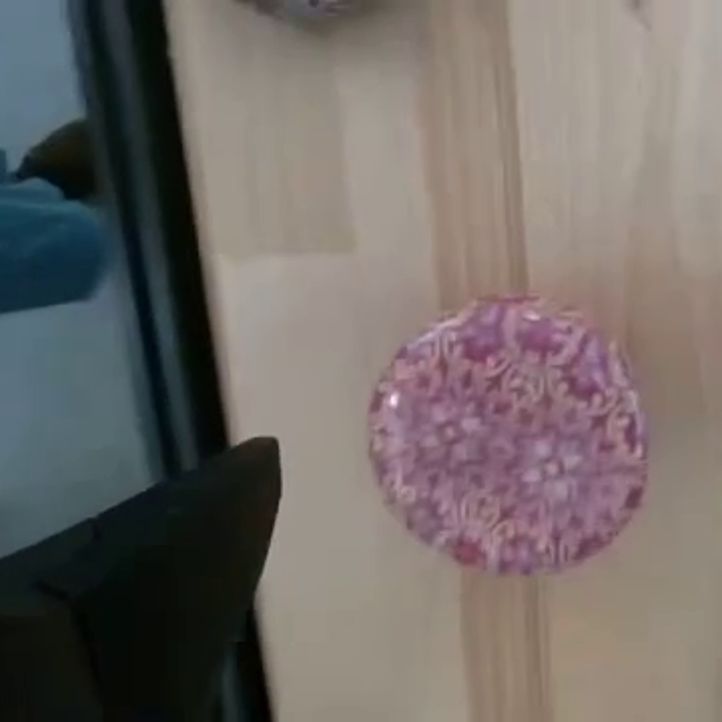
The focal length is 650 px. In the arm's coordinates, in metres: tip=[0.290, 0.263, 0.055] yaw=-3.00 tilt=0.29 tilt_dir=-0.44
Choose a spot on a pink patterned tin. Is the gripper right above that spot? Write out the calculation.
Pink patterned tin: pixel (508, 434)
Where the gripper would land: (535, 419)
Gap right in the picture ≈ -0.006 m
Gap up in the picture ≈ -0.003 m
Picture right, in the arm's axes = (cos(yaw), sin(yaw)) = (cos(-3.00), sin(-3.00)) = (-0.990, -0.141)
Picture up, in the arm's axes = (-sin(yaw), cos(yaw)) = (0.141, -0.990)
Move = gap right * picture right + gap up * picture up = -0.006 * (-0.990, -0.141) + (-0.003) * (0.141, -0.990) = (0.006, 0.004) m
Target = tip + move = (0.290, 0.263) + (0.006, 0.004) = (0.296, 0.267) m
Distance to move = sqrt(0.006^2 + 0.004^2) = 0.007 m
Lined up (within 0.02 m)? 0.007 < 0.02, so yes
